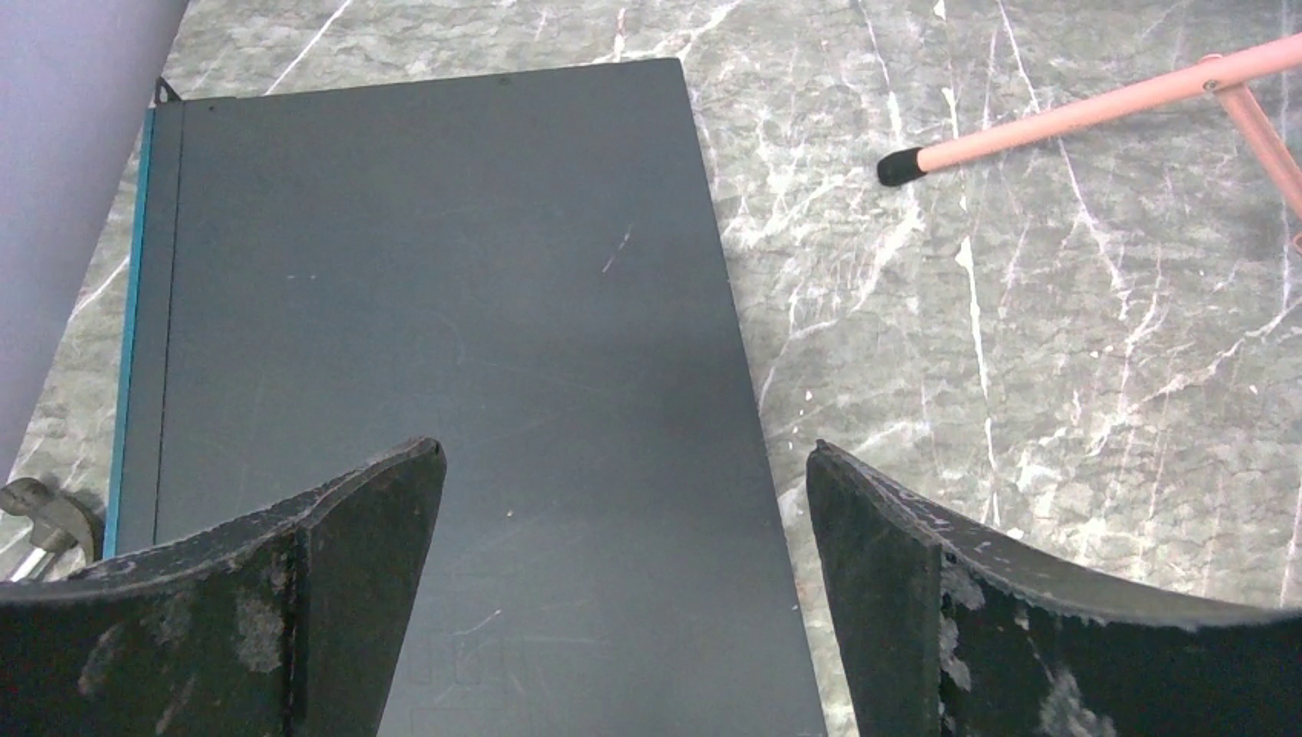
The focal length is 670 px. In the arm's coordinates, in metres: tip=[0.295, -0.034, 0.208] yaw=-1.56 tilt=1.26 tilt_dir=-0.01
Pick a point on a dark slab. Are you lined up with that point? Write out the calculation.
Dark slab: at (430, 307)
Spot straight below the gripper: (609, 537)
Offset right in the picture ≈ -0.090 m
Offset up in the picture ≈ 0.106 m
Picture right, in the arm's axes = (cos(yaw), sin(yaw)) = (cos(-1.56), sin(-1.56)) = (0.011, -1.000)
Picture up, in the arm's axes = (-sin(yaw), cos(yaw)) = (1.000, 0.011)
Move = offset right · picture right + offset up · picture up = -0.090 · (0.011, -1.000) + 0.106 · (1.000, 0.011) = (0.105, 0.091) m
Goal = tip + move = (0.295, -0.034) + (0.105, 0.091) = (0.400, 0.057) m
Length of the move = √(0.105² + 0.091²) = 0.139 m
Lined up (within 0.02 m)? 0.139 ≥ 0.02, so no
